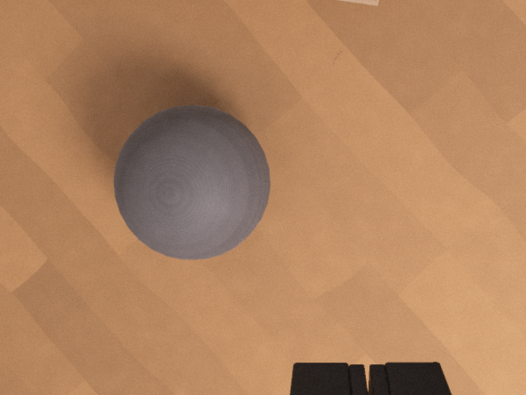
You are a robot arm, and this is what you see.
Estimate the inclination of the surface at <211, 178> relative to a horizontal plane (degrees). 30
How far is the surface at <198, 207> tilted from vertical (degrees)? 67
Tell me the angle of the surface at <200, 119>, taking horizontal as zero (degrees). 62
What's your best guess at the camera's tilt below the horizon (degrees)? 77
